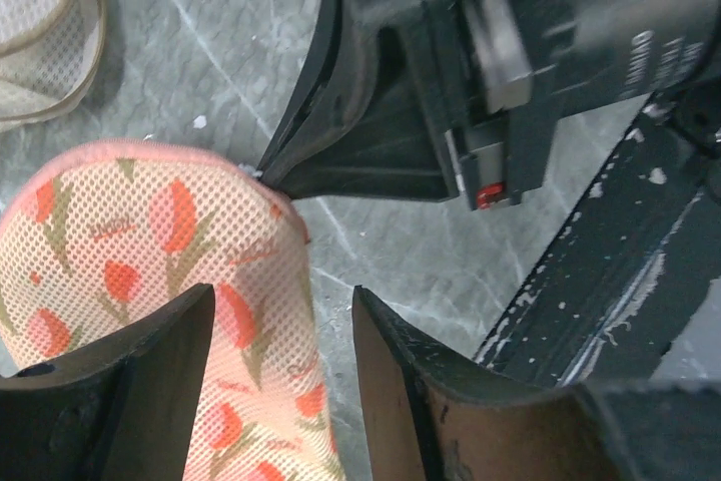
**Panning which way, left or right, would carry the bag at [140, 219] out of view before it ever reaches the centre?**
right

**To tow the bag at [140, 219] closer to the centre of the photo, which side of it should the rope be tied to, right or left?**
right

